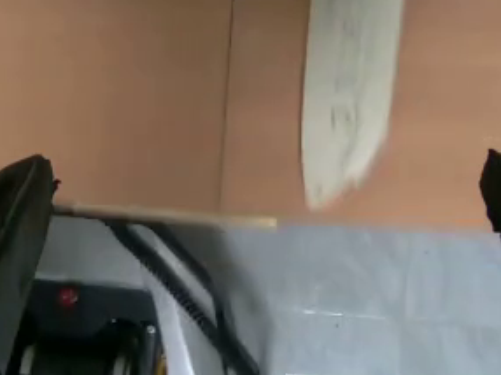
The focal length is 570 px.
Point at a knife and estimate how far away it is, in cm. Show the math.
Position in the image: (352, 27)
Edges: (308, 34), (397, 43)
Size in pixels = sqrt((397 - 308)**2 + (43 - 34)**2) = 89 px
Physical size ~ 3.9 cm
Depth = focal length * physical size / size in pixels = 570 * 3.9 / 89 = 25.0 cm
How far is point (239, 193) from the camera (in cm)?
29.7
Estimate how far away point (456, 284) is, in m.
0.958
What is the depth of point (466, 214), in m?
0.286
